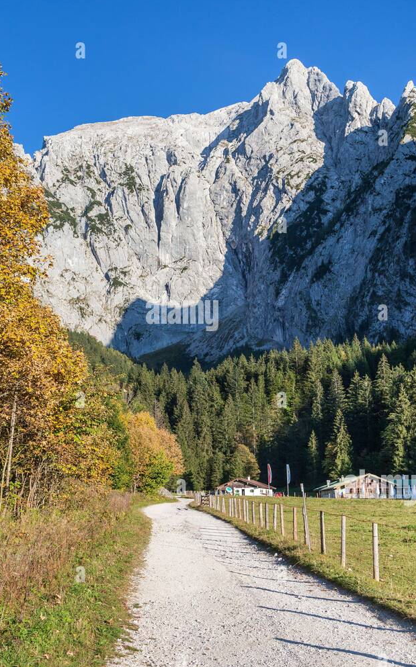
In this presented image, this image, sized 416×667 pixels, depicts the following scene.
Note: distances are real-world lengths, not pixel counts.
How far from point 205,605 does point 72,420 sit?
315 inches

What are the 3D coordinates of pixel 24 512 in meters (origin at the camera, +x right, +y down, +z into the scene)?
(-5.66, 5.51, 14.50)

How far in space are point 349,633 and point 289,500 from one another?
5511 cm

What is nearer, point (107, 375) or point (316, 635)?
point (316, 635)

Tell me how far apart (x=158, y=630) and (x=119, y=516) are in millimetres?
19592

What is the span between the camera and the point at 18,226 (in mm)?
12217

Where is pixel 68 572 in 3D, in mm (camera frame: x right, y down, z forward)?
(-3472, 5929, 11690)

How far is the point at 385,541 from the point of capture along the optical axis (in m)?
22.7

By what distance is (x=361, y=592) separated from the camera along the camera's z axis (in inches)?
467

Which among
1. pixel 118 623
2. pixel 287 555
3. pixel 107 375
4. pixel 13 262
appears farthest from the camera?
pixel 107 375

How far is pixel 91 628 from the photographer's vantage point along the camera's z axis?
29.1ft

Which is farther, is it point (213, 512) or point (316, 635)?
point (213, 512)

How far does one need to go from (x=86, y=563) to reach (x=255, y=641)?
274 inches

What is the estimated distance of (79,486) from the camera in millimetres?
21323

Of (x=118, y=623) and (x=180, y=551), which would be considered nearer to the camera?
(x=118, y=623)

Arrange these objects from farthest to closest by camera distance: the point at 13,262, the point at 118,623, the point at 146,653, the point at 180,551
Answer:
the point at 180,551 > the point at 13,262 > the point at 118,623 > the point at 146,653

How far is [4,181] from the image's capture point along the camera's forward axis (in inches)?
476

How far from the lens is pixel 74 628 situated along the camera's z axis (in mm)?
8506

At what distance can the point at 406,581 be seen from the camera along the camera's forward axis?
1332 cm

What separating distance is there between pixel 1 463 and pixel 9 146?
10440mm

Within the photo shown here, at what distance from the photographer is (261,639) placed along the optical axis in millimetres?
8804

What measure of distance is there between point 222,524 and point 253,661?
102 feet

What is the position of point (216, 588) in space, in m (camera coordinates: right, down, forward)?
(0.21, 7.20, 13.55)
